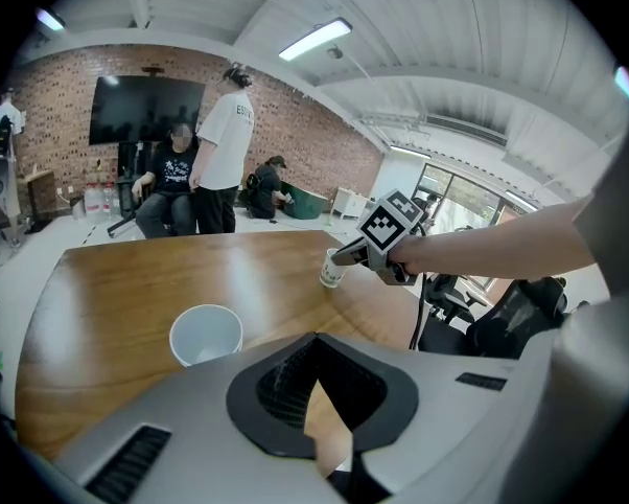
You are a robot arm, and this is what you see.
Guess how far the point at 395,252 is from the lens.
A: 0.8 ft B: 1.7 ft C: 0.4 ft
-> A
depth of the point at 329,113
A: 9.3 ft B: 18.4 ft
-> A
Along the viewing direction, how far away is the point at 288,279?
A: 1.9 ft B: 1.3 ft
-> B
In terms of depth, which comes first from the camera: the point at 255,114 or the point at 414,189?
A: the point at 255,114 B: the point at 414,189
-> A
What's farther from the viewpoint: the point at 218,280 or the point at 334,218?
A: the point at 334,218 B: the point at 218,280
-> A
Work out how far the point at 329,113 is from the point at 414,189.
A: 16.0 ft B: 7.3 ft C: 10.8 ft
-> C
